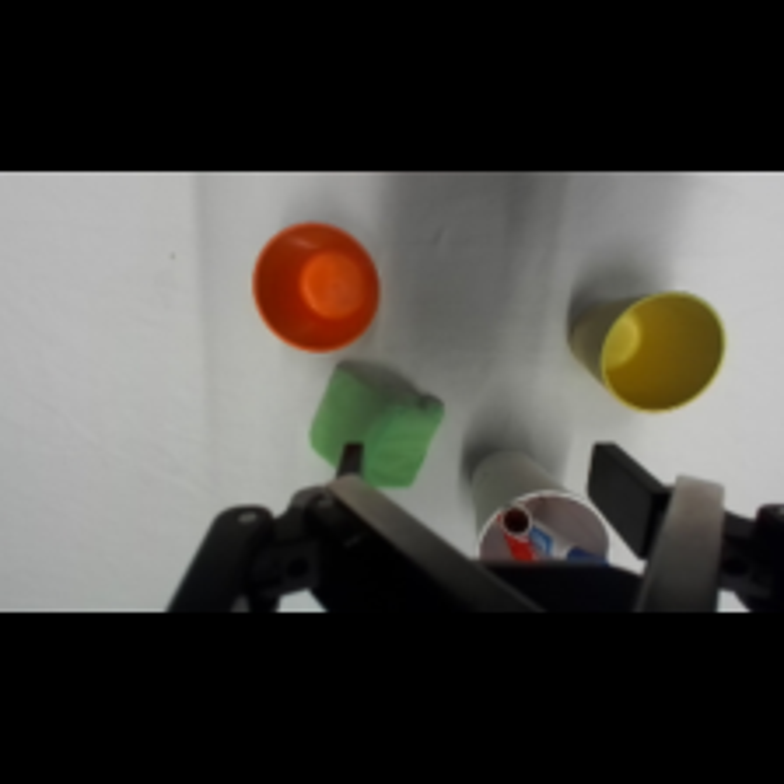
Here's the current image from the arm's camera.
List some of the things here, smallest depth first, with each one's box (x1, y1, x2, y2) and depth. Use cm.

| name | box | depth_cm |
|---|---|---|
| red marker | [500, 508, 536, 564] | 27.4 |
| yellow cup | [570, 294, 724, 413] | 32.6 |
| green sponge | [312, 364, 444, 486] | 33.0 |
| orange cup | [252, 224, 382, 354] | 34.1 |

